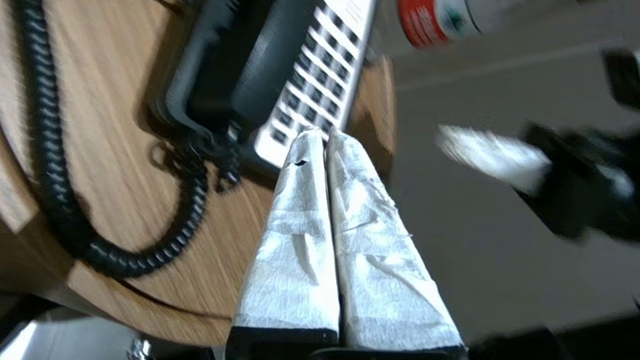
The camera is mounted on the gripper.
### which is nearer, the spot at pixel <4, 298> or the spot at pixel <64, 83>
the spot at pixel <64, 83>

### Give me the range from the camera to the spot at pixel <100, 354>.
0.545m

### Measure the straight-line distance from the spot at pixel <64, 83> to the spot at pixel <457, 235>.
0.973m

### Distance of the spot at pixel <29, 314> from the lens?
0.567m

